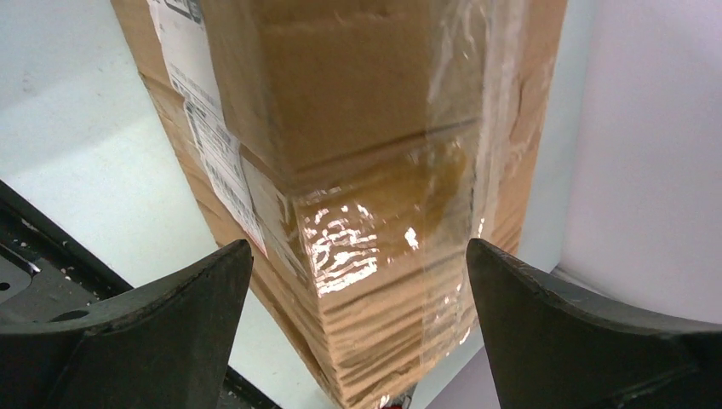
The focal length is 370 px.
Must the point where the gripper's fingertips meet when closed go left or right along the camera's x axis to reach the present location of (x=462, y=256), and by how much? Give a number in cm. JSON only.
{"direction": "right", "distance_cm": 4.9}

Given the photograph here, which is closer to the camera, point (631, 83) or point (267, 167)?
point (267, 167)

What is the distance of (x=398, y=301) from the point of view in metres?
0.16

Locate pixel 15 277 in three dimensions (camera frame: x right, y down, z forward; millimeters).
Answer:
(-229, 47, 239)

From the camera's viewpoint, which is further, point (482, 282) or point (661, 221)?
point (661, 221)

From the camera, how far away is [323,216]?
116 millimetres

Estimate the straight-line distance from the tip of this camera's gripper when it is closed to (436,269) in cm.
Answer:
4.1

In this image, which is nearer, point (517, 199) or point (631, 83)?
point (517, 199)

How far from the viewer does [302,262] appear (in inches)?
4.87

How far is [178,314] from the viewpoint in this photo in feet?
0.30

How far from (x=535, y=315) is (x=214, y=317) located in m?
0.09

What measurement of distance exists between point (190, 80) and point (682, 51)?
26.02 inches

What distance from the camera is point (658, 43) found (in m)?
0.53

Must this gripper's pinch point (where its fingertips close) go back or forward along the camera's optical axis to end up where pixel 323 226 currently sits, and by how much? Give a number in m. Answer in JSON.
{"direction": "back", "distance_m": 0.031}

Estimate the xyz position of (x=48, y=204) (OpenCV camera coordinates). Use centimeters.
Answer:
(-21.0, -0.1, 24.2)

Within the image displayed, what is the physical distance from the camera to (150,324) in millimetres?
79

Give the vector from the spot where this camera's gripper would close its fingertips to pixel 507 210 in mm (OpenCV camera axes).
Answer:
(76, -15, 37)

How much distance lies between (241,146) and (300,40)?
4.9 centimetres

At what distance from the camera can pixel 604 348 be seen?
6.6 centimetres

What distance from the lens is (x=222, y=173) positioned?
0.554ft

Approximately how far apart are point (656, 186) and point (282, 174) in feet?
2.59

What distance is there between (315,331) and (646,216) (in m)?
0.81

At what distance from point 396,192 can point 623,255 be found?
907 millimetres

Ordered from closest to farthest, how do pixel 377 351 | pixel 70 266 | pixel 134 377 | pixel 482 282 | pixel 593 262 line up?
pixel 134 377 → pixel 482 282 → pixel 377 351 → pixel 70 266 → pixel 593 262

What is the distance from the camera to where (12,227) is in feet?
0.77

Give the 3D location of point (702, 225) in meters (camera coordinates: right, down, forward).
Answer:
(0.600, 0.035, 0.641)

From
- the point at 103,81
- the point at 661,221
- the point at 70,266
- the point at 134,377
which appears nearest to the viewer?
the point at 134,377
